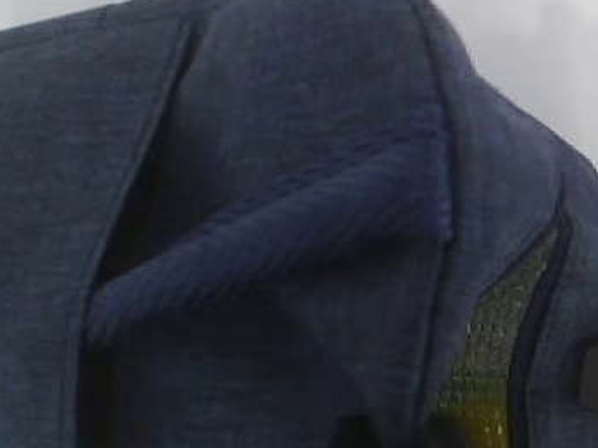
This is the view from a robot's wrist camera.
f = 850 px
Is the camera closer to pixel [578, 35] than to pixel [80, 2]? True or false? false
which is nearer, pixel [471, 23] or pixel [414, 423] pixel [414, 423]
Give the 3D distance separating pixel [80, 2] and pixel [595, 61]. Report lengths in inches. about 9.0 inches
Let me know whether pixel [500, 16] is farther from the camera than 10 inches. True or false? true
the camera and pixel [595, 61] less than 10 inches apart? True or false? false
